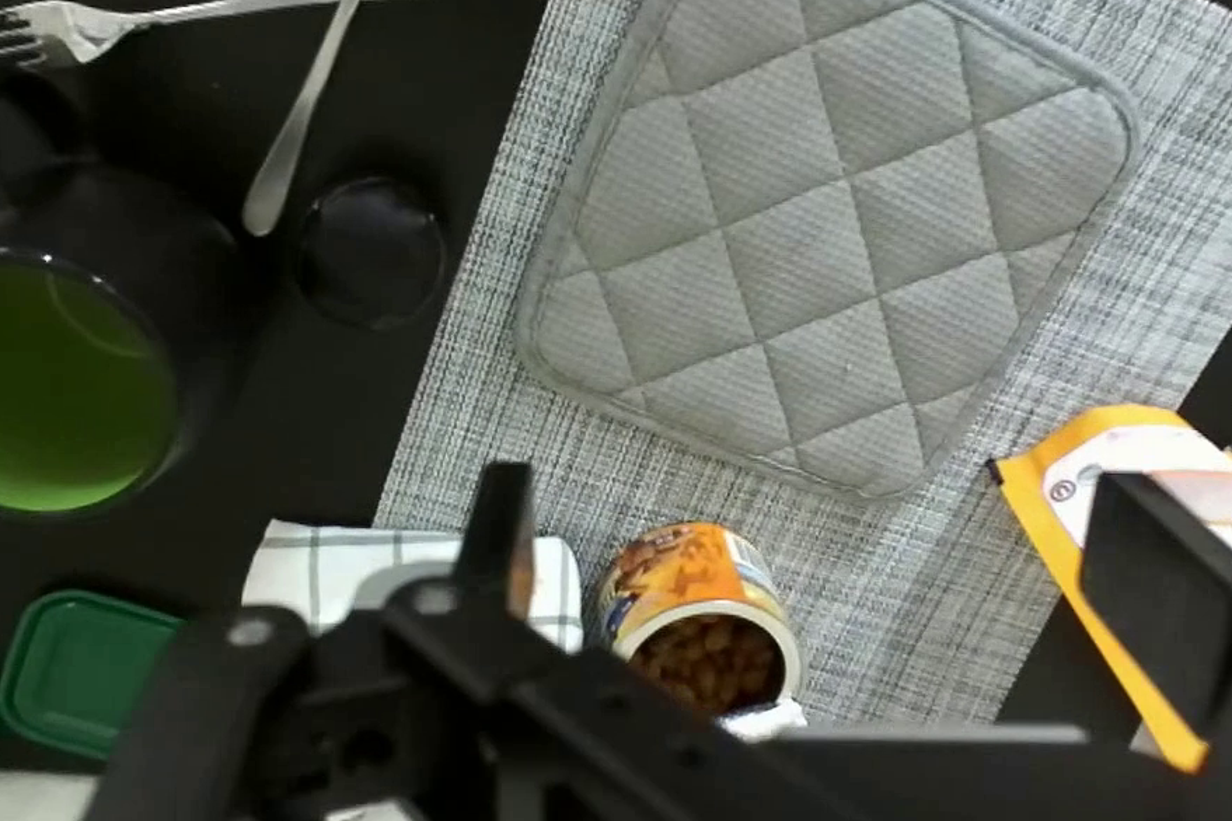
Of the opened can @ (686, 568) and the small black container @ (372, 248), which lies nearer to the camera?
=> It's the small black container.
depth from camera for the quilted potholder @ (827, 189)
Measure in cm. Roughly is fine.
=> Roughly 40 centimetres from the viewpoint.
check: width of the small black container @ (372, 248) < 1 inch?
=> No
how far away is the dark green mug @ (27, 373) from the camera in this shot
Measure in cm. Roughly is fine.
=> Its depth is about 35 centimetres.
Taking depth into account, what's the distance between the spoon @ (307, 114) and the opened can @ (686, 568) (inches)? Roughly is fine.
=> approx 9 inches
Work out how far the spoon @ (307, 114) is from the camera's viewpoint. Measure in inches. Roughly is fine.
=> 15 inches from the camera.
